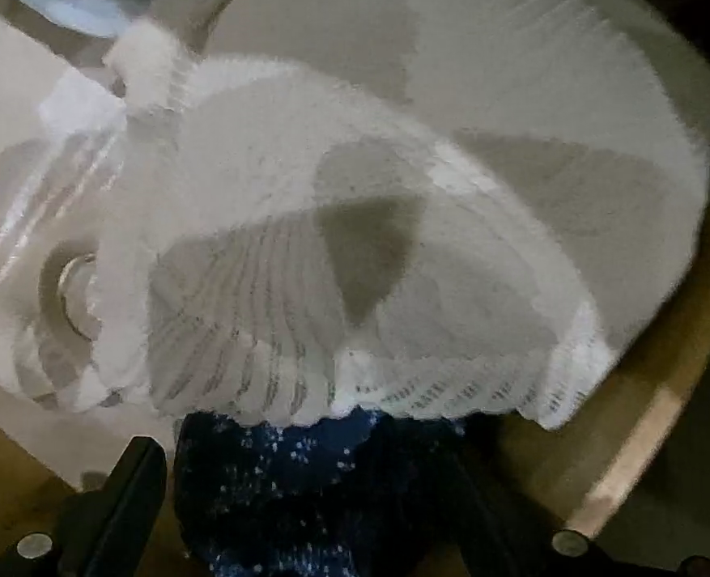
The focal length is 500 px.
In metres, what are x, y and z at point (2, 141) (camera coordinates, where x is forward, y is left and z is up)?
(0.127, 0.112, 0.050)

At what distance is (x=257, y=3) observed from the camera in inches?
3.76

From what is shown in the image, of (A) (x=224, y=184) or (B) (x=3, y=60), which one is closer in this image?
(A) (x=224, y=184)

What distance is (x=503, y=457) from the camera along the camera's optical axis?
122mm

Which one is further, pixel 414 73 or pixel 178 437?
pixel 178 437

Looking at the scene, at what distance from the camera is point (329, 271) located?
0.316ft

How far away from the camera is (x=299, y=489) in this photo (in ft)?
0.387

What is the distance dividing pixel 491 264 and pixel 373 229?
0.023 metres

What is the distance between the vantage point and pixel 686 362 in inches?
3.73

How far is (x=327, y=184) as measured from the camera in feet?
0.293

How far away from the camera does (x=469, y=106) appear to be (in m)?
0.086

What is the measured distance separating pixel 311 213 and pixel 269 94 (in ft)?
0.080

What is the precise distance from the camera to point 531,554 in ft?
0.241

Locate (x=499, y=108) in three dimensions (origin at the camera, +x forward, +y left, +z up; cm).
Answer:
(8.6, -2.7, 3.3)

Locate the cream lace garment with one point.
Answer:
[385, 220]

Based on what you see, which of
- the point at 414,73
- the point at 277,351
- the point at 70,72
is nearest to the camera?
the point at 414,73

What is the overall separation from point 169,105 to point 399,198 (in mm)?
61

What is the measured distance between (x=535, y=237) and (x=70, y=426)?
144 mm
